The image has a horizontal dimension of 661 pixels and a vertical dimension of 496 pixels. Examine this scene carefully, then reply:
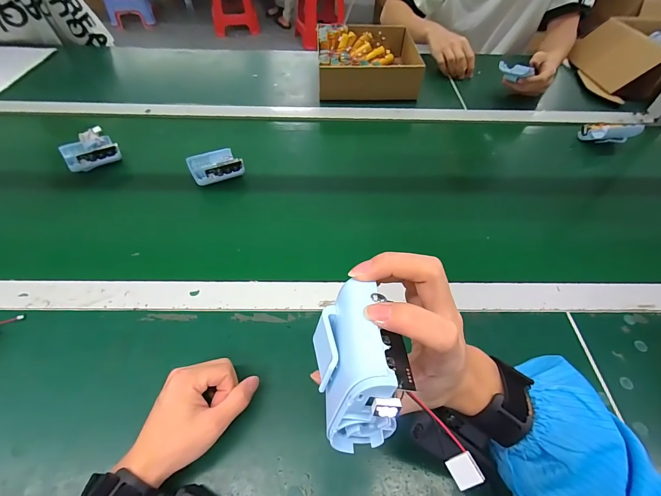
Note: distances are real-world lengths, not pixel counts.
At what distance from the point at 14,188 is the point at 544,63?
142.4 centimetres

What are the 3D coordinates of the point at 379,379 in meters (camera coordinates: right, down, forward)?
(0.022, 0.060, 0.147)

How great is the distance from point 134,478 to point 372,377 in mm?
238

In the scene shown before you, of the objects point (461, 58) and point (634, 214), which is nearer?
point (461, 58)

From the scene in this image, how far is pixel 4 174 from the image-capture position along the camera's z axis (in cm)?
92.7

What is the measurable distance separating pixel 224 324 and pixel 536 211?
929 mm

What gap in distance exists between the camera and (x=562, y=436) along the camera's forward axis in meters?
0.227

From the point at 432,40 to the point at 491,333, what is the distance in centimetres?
75.2

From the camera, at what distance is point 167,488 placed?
27.2cm

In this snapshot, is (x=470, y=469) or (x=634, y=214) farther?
(x=634, y=214)

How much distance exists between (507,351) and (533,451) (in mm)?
165

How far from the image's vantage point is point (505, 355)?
38.1 cm

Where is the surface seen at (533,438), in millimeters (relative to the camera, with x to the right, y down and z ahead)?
(148, 138, 232)

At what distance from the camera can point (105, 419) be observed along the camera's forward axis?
33.2cm

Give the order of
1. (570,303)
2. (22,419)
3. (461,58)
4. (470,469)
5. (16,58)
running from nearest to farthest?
(470,469)
(22,419)
(570,303)
(461,58)
(16,58)

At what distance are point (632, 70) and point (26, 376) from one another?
48.43 inches

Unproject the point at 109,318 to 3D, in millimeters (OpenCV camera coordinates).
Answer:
(-268, 86, 388)

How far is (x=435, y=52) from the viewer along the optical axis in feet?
2.605

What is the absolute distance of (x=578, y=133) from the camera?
65.5cm

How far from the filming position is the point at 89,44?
34.40 inches

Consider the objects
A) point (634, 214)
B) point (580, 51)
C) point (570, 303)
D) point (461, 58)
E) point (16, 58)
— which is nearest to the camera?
point (570, 303)

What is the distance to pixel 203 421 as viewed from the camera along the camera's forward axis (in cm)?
27.2
